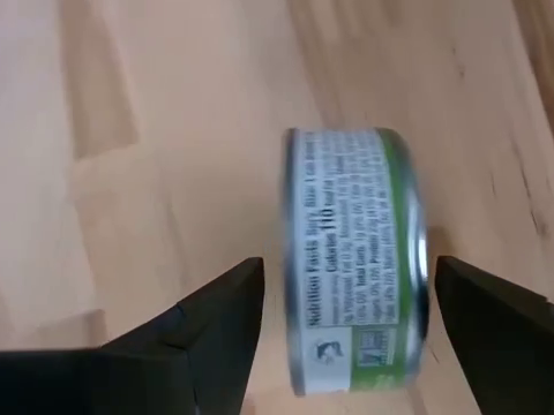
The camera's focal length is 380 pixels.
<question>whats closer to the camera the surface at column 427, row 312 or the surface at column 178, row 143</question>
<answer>The surface at column 427, row 312.</answer>
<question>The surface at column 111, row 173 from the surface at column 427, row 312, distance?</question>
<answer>Approximately 0.153 m.</answer>
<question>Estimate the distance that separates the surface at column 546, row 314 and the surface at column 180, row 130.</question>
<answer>Approximately 0.158 m.</answer>
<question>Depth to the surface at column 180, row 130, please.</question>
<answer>Approximately 0.179 m.</answer>
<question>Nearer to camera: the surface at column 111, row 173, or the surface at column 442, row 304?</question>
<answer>The surface at column 442, row 304.</answer>
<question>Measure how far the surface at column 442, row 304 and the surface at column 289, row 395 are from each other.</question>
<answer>Approximately 0.103 m.</answer>
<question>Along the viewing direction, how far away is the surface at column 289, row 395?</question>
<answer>Approximately 0.170 m.</answer>
